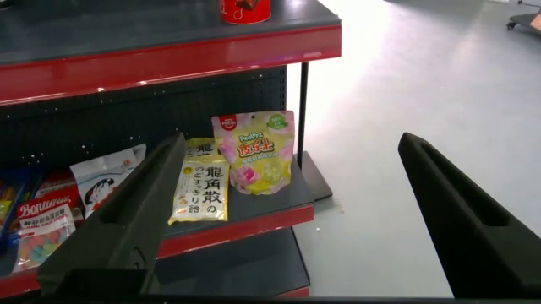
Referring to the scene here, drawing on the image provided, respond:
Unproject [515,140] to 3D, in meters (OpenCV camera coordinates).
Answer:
(1.501, -0.082, 1.718)

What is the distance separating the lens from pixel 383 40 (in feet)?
8.289

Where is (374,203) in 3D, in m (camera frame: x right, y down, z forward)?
(0.508, 0.248, 1.370)

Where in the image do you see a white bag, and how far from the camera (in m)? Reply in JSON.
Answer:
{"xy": [106, 176], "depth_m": 0.664}

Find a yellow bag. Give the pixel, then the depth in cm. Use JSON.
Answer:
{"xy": [203, 190], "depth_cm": 66.9}

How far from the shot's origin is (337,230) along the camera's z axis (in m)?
1.270

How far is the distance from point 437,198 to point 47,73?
0.373 meters

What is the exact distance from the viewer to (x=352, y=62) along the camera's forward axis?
7.398 feet

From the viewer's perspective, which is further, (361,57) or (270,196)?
(361,57)

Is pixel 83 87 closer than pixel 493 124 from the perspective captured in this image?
Yes

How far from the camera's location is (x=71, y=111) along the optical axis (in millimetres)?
672

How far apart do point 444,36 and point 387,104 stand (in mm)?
1335

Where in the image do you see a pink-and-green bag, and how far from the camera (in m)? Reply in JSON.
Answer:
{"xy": [253, 152], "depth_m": 0.622}

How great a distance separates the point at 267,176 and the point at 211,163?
6.46 inches

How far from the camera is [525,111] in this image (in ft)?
6.273

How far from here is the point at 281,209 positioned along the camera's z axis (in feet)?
2.199

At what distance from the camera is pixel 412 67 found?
2.246m

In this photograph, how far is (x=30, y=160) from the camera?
2.361 feet

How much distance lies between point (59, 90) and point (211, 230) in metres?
0.421

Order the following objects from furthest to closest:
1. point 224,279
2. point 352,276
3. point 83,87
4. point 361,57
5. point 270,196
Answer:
point 361,57
point 352,276
point 224,279
point 270,196
point 83,87
